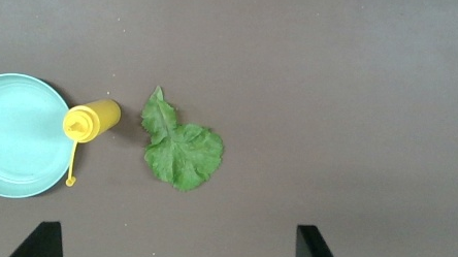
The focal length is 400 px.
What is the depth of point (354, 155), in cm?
65.2
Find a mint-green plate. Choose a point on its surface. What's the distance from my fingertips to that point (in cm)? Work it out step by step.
Where the fingertips would meet: pixel (182, 233), depth ≈ 16.4 cm
Mint-green plate: pixel (12, 148), depth ≈ 64.7 cm
Ahead = object depth - fingertip depth = 64.7 - 16.4 = 48.3 cm
Right of the fingertips ≈ -30.8 cm
Down from the fingertips ≈ 3.8 cm
Total distance = √(ahead² + right² + down²) = √(48.3² + (-30.8)² + 3.8²) = 57.4 cm
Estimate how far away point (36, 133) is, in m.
0.65
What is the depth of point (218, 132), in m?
0.65
